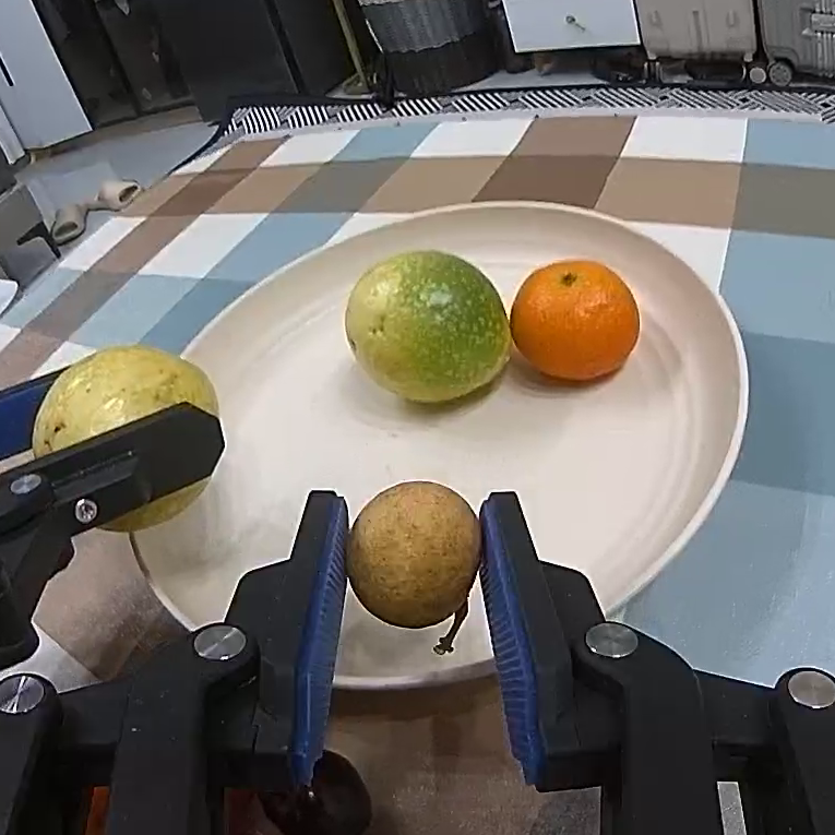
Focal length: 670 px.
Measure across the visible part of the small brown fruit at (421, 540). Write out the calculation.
True size ~ 2.7 cm
Edges: (386, 623), (445, 485)
Apparent size = sqrt((445 - 386)**2 + (623 - 485)**2) = 150 px
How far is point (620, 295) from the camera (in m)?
0.196
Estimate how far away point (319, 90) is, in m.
2.087
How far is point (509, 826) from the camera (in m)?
0.121
